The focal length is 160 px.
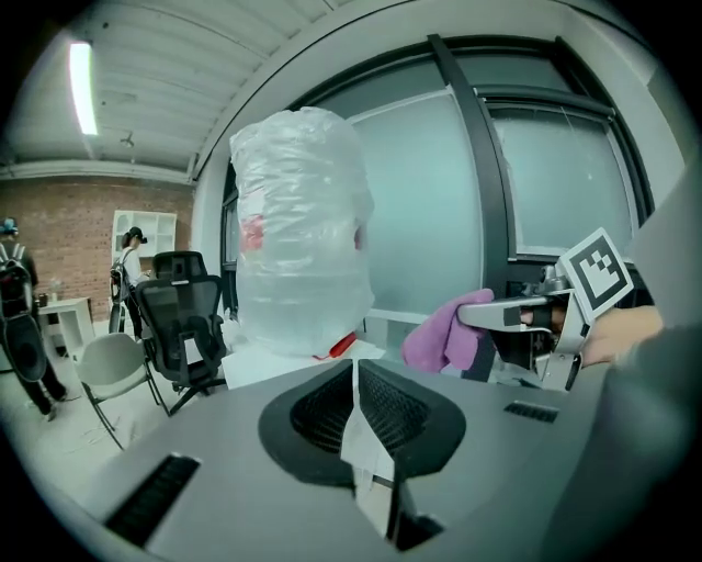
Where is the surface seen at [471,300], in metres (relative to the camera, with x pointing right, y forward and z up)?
(0.149, 0.182, -0.025)

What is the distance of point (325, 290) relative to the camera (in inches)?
9.54

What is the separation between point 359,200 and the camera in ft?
0.843

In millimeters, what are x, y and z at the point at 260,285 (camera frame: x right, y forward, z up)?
(-139, 232, -8)

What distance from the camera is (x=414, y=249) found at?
728mm

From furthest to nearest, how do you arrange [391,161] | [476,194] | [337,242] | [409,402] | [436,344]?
[391,161] → [476,194] → [337,242] → [436,344] → [409,402]

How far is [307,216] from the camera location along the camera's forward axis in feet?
0.711

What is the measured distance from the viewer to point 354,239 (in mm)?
285

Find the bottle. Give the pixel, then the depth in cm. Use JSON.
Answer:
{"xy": [298, 232], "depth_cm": 21.7}

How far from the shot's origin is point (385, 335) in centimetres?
108.1

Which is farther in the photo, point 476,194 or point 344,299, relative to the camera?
point 476,194

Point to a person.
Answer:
(129, 265)

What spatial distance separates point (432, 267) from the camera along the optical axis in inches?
27.22

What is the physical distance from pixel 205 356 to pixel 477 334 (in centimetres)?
131.5

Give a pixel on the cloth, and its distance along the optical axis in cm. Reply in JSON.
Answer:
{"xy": [444, 335], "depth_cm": 19.8}

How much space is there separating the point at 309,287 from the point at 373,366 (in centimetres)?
15.9

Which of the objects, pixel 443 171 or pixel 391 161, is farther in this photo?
pixel 391 161

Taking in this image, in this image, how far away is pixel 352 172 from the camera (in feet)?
0.748

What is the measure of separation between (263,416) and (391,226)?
82.6 centimetres

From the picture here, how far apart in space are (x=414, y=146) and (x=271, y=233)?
0.859 m
